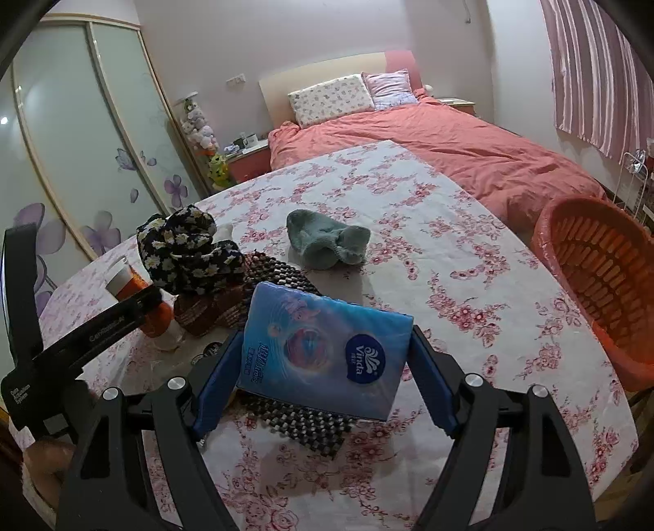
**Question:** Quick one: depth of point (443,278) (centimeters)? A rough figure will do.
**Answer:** 18 centimeters

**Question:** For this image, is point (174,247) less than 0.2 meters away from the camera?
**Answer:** yep

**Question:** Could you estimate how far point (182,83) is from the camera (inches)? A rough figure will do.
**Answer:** 61 inches

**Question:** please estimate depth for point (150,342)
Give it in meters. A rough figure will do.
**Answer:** 0.21 meters

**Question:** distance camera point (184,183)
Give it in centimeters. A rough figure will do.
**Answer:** 187 centimeters

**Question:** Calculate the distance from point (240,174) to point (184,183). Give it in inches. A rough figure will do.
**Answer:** 20 inches

